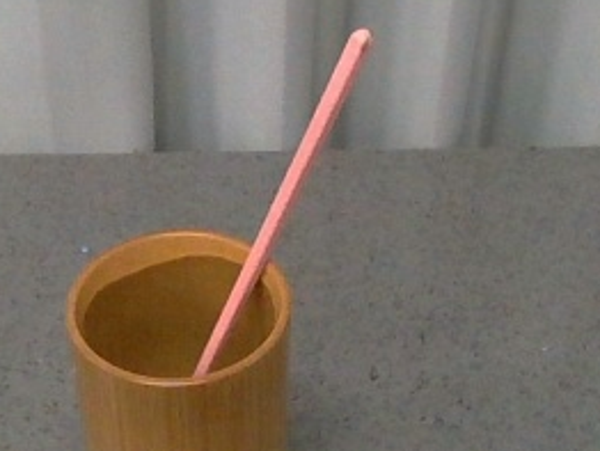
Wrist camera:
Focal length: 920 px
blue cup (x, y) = Not found.
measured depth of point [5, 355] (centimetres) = 47.9
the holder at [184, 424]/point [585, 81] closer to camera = holder at [184, 424]
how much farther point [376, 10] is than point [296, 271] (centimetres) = 9.5
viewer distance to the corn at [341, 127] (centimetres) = No corn in this image.
